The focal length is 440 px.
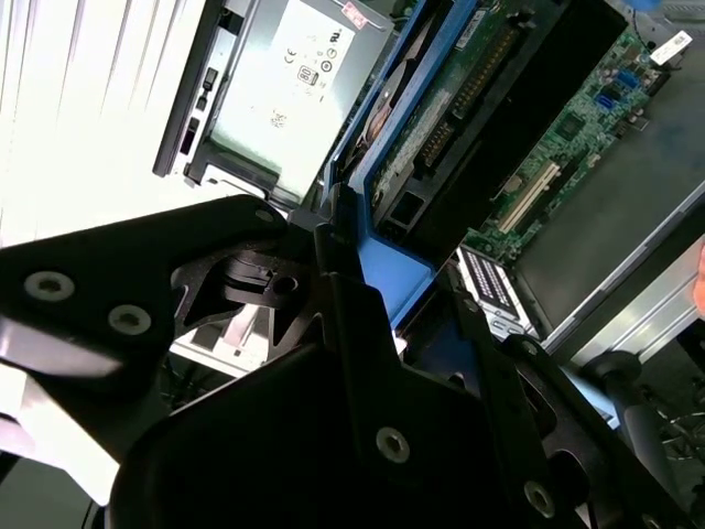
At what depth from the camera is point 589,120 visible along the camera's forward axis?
0.416 meters

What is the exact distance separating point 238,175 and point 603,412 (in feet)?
1.923

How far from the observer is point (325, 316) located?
9.1 cm

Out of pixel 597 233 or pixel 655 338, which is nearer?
pixel 597 233

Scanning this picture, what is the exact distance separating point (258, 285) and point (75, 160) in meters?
0.472

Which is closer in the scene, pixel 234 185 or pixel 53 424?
pixel 53 424

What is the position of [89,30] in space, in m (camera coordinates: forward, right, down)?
(0.405, -0.246, -0.218)

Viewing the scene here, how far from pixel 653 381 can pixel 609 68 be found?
1.655 metres

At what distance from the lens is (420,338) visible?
12.9 cm

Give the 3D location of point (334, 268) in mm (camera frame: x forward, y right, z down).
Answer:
(104, -4, 1)

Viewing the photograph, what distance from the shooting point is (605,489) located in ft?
0.296

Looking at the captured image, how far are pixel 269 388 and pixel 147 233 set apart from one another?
0.130 feet

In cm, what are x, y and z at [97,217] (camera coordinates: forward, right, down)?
(50.6, -29.7, -5.2)

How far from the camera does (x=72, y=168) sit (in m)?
0.476

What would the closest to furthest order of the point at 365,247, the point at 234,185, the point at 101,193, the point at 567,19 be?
1. the point at 567,19
2. the point at 365,247
3. the point at 234,185
4. the point at 101,193

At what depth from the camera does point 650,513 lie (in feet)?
0.281

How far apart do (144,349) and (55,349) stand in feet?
0.040

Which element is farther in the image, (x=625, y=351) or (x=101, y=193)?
(x=625, y=351)

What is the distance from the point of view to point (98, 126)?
451 millimetres

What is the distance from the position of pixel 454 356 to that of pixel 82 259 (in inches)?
3.29

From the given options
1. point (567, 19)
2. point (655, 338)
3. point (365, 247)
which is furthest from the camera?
point (655, 338)

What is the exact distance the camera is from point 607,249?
352 millimetres

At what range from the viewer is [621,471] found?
9.2cm
